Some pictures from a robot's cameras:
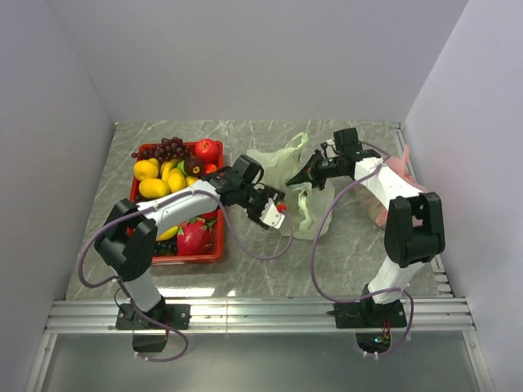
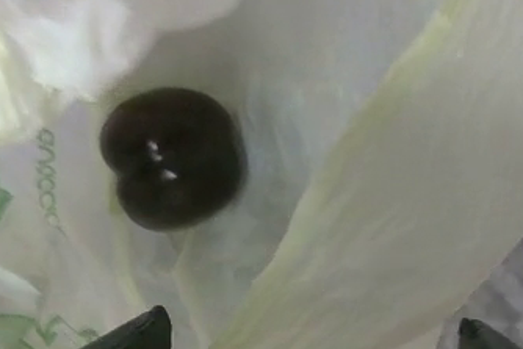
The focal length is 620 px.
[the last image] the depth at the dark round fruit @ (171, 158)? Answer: 25.8 centimetres.
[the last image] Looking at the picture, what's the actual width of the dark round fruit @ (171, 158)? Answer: 5.7 centimetres.
